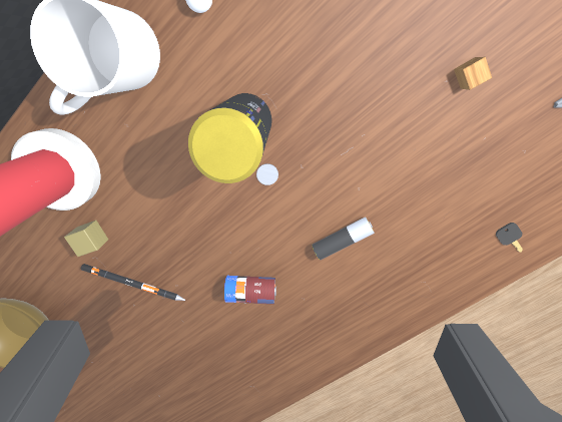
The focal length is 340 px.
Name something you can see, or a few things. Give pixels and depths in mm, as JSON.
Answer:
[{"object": "mug", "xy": [91, 48], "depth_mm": 333}, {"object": "battery", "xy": [343, 239], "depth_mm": 390}, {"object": "can", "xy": [230, 138], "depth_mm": 234}, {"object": "coin", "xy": [266, 173], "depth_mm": 381}, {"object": "block", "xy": [473, 73], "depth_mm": 321}]

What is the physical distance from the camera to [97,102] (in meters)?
0.357

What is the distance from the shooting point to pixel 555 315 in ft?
4.324

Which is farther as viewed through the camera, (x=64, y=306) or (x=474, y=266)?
(x=64, y=306)

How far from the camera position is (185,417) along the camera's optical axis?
54.8cm

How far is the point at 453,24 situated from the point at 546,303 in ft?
4.527

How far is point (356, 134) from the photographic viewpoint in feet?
1.195

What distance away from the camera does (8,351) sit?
18.64 inches

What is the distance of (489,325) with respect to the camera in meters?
1.345

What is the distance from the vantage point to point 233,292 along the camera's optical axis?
409 mm

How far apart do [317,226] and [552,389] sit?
1706mm

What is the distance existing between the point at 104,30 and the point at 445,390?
5.722 ft

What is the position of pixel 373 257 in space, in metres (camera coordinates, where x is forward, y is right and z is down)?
(0.421, 0.113, 0.057)

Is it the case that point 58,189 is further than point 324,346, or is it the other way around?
point 324,346

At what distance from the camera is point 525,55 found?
33.3 centimetres

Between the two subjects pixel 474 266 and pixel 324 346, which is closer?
pixel 474 266

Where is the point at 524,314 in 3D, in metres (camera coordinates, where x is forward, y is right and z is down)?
(1.320, 0.925, 0.393)

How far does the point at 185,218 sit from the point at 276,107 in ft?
0.547
